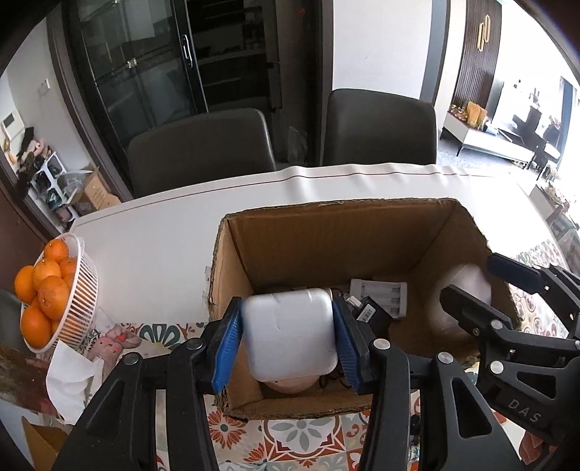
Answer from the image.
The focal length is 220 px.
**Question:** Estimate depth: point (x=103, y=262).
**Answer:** 341 millimeters

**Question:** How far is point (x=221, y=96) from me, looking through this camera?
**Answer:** 2453 millimeters

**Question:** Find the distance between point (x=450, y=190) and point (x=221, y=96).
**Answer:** 3093 millimeters

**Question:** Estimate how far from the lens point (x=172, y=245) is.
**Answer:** 356 millimeters

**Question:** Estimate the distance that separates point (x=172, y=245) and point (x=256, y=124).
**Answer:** 300 millimeters

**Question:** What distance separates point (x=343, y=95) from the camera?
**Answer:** 509 millimeters

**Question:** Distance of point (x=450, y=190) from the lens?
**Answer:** 407 millimeters

